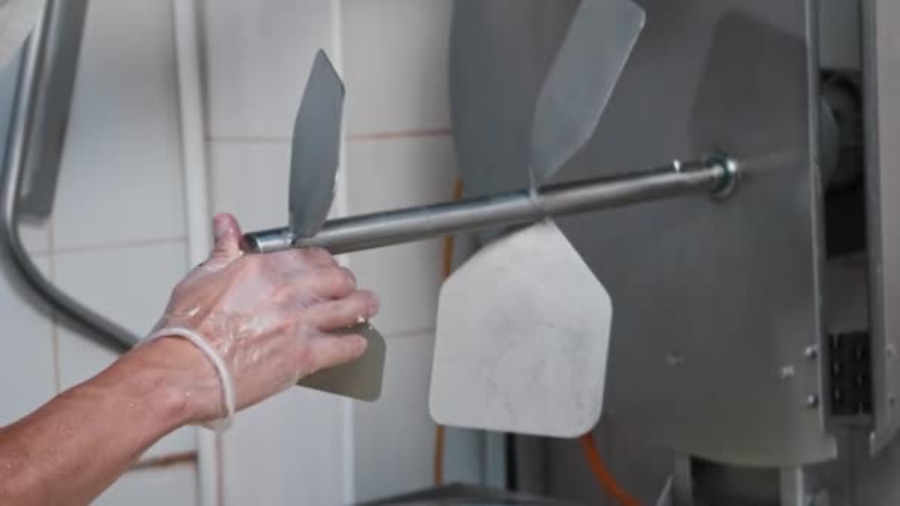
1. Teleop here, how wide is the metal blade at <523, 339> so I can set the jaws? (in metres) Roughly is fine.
0.14 m
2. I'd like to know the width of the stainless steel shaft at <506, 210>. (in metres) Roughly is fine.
0.02 m
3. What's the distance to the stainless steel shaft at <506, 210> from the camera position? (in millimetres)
1571 mm
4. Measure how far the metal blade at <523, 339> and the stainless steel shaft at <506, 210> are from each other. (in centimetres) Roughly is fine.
10 cm
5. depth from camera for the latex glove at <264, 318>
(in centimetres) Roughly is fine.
148 cm
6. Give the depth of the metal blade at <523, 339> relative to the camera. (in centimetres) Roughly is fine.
159 cm
